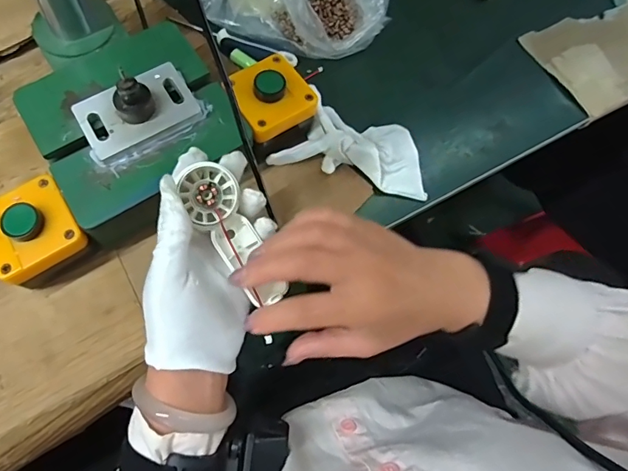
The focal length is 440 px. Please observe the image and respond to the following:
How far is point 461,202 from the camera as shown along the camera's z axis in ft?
4.05

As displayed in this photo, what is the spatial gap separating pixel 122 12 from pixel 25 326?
1.118 feet

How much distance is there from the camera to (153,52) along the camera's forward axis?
1.245ft

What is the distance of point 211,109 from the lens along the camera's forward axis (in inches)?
14.67

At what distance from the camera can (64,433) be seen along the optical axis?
36.5 cm

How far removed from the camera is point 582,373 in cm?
35.0

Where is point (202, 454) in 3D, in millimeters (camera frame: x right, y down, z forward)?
(-72, 137, 288)

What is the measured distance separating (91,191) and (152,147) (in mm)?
61

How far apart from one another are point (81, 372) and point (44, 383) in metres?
0.03

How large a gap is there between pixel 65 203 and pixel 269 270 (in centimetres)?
18.4

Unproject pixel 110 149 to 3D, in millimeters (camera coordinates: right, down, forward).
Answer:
(-168, -71, 339)

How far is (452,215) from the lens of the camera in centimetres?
126.6

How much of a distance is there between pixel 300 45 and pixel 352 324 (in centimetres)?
31.2

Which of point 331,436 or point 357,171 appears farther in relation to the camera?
point 357,171

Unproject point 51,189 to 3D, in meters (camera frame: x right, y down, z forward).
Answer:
(-0.213, -0.037, 0.332)

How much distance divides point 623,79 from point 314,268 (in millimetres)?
446

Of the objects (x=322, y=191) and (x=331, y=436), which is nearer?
(x=331, y=436)

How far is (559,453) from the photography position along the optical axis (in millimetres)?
280

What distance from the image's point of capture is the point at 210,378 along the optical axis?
295 millimetres

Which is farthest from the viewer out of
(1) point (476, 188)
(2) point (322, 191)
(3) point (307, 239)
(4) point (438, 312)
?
(1) point (476, 188)

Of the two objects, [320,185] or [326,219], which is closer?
[326,219]

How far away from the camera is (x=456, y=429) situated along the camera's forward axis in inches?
12.41

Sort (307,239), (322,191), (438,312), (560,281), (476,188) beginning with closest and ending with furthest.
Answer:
(307,239)
(438,312)
(560,281)
(322,191)
(476,188)
